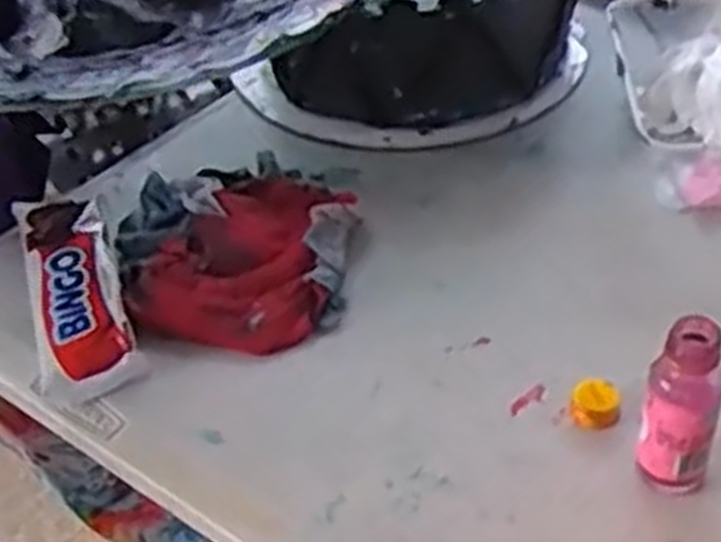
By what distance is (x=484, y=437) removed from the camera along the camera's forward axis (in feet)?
1.609

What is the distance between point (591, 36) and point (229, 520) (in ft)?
1.457

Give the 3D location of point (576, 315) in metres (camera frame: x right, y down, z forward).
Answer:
(0.111, 0.023, 0.547)

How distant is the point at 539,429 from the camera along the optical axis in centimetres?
49.4

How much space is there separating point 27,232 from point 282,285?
0.501 feet

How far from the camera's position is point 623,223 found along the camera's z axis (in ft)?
1.983

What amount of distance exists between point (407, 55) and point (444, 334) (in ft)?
0.630

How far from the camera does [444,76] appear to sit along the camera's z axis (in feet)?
2.173

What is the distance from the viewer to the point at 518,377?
1.704 feet

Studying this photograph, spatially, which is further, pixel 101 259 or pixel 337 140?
pixel 337 140

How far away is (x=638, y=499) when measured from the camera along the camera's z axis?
0.455 metres

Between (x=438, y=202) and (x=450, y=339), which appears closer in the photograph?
(x=450, y=339)

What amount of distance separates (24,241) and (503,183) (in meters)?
0.275

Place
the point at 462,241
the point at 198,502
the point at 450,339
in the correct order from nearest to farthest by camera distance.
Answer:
1. the point at 198,502
2. the point at 450,339
3. the point at 462,241

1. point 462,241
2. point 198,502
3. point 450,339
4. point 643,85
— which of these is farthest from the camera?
point 643,85

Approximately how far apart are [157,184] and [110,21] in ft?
0.914

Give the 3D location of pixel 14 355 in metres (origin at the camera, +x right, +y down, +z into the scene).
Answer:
(-0.172, 0.043, 0.549)

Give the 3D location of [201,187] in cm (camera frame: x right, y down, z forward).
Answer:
(-9.0, -4.7, 62.3)

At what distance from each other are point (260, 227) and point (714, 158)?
0.264 metres

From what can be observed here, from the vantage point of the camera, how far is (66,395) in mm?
522

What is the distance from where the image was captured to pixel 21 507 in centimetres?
137.3

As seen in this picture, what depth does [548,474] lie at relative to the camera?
0.472m

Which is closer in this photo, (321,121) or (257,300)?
(257,300)
